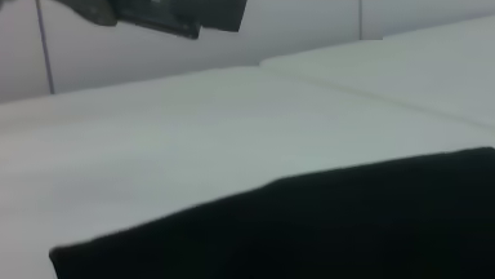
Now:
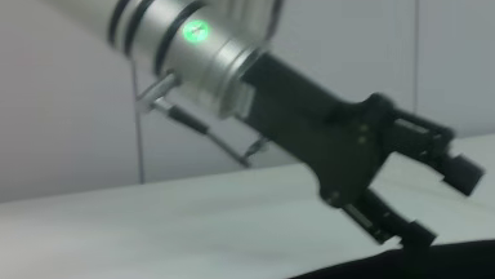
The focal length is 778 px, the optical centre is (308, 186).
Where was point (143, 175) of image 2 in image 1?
[54, 88]
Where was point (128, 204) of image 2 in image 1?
[25, 125]
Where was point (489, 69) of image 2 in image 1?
out of view
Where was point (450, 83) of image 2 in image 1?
out of view
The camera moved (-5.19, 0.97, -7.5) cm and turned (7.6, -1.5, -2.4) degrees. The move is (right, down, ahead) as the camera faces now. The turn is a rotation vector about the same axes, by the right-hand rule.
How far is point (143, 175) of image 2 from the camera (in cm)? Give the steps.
Match in image 1: (54, 88)
Lens distortion: small
Corrected for the turn = (54, 88) rotated by (-7.6, 1.5, 2.4) degrees = (81, 182)
Shift in x = 81 − 143 = -62 px
Pixels from centre = 81 − 308 = -227 px
Depth = (focal length × move right − pixels from centre × move ahead) ÷ shift = (778 × (-5.19) − (-227) × (-7.5)) ÷ (-62) = (-4037.82 − 1702.5) ÷ (-62) = -5740.32 ÷ (-62) = 92.6 cm
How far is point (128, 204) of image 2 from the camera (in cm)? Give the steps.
Match in image 1: (25, 125)
Lens distortion: small
Corrected for the turn = (25, 125) rotated by (-7.6, 1.5, 2.4) degrees = (49, 217)
Shift in x = 49 − 128 = -79 px
Pixels from centre = 49 − 308 = -259 px
Depth = (focal length × move right − pixels from centre × move ahead) ÷ shift = (778 × (-5.19) − (-259) × (-7.5)) ÷ (-79) = (-4037.82 − 1942.5) ÷ (-79) = -5980.32 ÷ (-79) = 75.7 cm
